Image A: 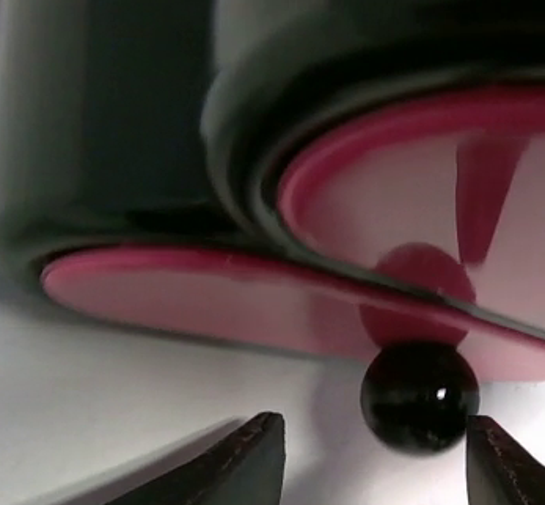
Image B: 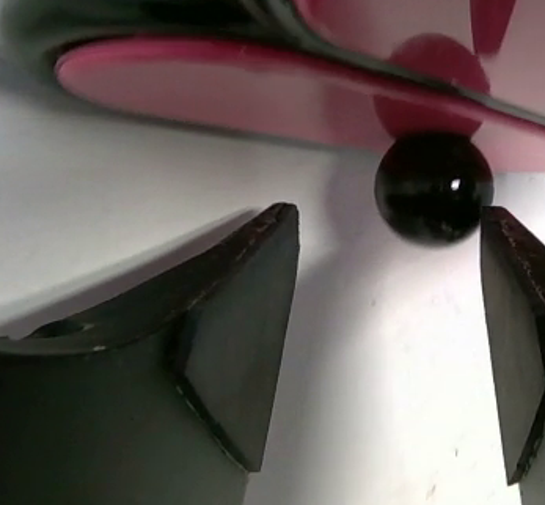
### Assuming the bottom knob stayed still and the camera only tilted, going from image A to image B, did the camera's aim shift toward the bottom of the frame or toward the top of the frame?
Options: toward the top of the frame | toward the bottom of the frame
toward the bottom of the frame

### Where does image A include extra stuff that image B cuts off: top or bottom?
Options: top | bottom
top

